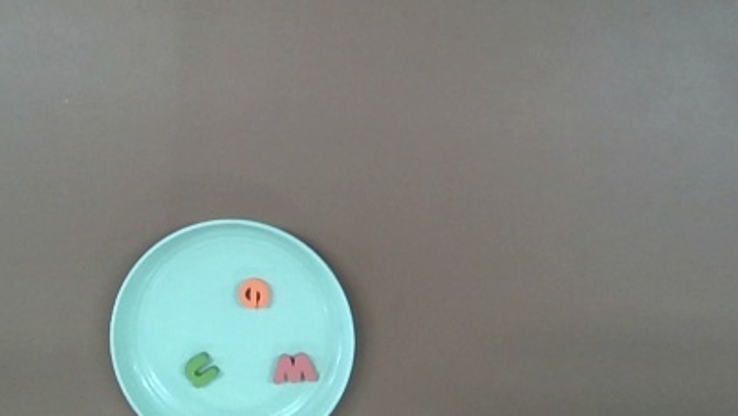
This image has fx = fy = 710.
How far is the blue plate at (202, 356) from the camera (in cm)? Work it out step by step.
Real span ≈ 19.7 cm
Opposite edges: (110, 339), (354, 339)
Apparent span = 354 - 110 = 244 px
Depth = focal length × real span / apparent span = 710 × 19.7 / 244 = 57.3 cm
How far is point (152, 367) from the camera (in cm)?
59.3
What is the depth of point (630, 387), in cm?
58.5
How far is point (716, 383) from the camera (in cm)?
58.2
